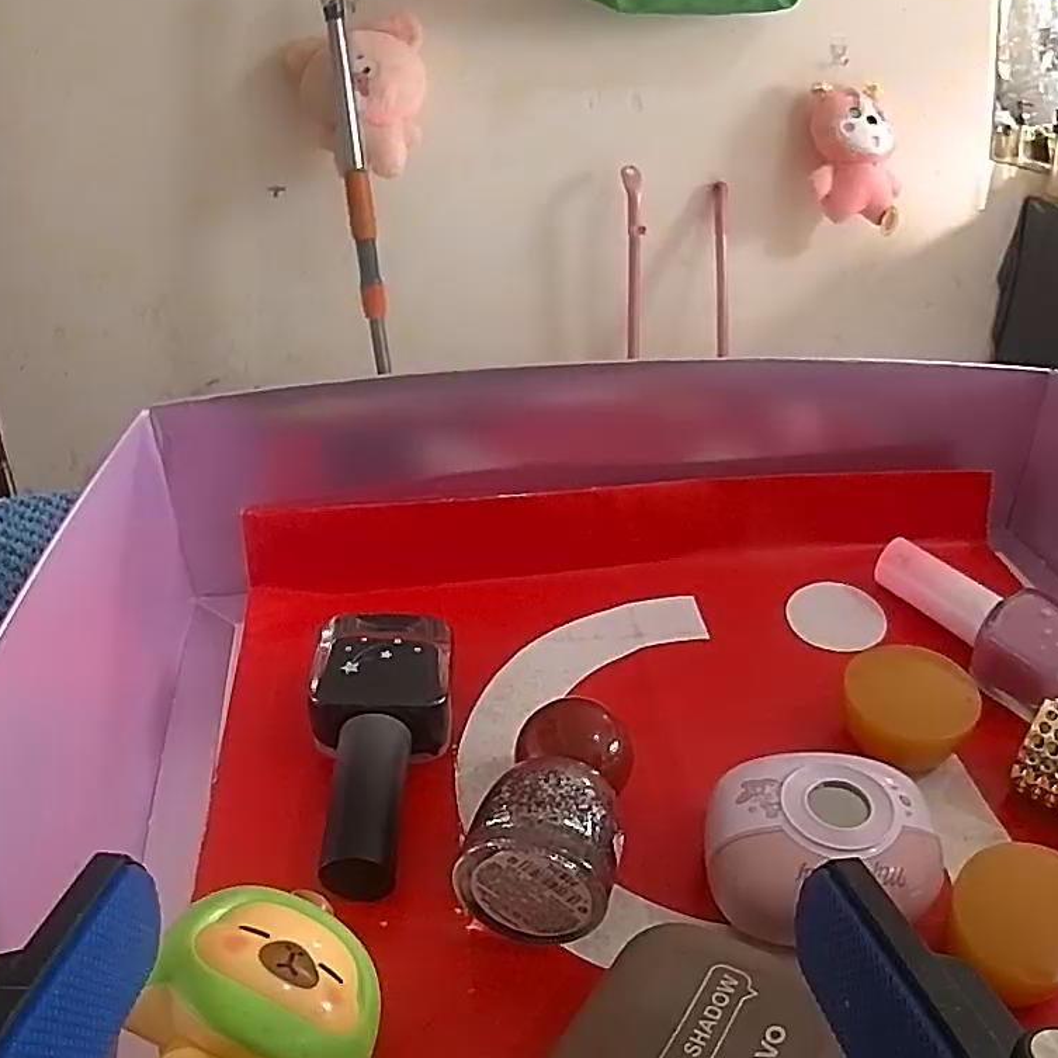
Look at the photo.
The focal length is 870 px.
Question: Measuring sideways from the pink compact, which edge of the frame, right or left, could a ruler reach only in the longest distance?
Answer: left

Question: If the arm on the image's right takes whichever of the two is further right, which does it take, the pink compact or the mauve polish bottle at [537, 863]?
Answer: the pink compact

